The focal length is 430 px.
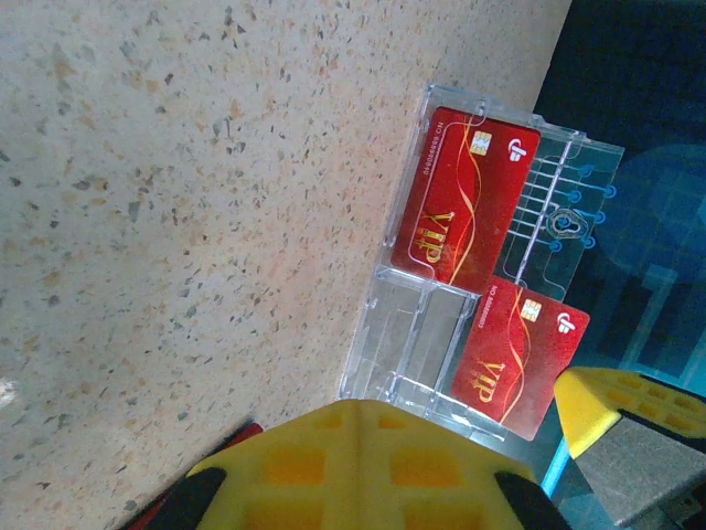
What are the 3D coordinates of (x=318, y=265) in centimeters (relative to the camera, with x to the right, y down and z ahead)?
(-1.4, 0.0, 17.1)

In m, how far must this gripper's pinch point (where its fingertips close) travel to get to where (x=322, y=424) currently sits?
0.02

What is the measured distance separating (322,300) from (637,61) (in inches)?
24.31

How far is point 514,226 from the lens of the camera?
0.23 metres

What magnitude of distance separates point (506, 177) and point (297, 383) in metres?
0.14

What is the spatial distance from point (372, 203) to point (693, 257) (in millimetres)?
567

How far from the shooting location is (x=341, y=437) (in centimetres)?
7.2

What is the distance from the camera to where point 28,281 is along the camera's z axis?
0.07 m

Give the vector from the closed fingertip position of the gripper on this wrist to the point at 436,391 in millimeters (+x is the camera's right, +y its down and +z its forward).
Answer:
(49, 42, 165)

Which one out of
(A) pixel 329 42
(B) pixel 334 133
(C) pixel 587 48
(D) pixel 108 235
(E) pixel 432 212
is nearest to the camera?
(D) pixel 108 235

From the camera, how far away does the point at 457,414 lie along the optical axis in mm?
254

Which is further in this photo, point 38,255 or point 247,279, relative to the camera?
point 247,279

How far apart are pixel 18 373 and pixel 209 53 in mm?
73

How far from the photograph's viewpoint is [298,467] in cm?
7.1

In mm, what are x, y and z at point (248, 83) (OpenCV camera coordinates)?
(-25, -44, 104)

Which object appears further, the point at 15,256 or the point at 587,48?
the point at 587,48

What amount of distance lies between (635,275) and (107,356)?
26.21 inches

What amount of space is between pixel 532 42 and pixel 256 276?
0.41 meters

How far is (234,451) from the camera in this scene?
68mm

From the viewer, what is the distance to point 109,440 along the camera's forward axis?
0.10 metres

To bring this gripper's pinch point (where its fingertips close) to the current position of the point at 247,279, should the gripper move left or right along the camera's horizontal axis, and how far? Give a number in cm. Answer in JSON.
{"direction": "left", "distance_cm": 3.4}

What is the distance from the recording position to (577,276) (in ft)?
2.04

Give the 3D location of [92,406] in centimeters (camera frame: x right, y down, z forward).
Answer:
(-5.9, 3.2, 9.6)

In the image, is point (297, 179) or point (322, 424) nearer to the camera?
point (322, 424)

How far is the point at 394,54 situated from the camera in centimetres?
16.6

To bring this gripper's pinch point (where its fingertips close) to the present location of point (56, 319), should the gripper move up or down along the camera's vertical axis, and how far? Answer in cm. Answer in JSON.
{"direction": "up", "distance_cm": 2.4}

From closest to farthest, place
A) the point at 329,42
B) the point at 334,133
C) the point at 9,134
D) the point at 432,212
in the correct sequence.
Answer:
the point at 9,134 → the point at 329,42 → the point at 334,133 → the point at 432,212
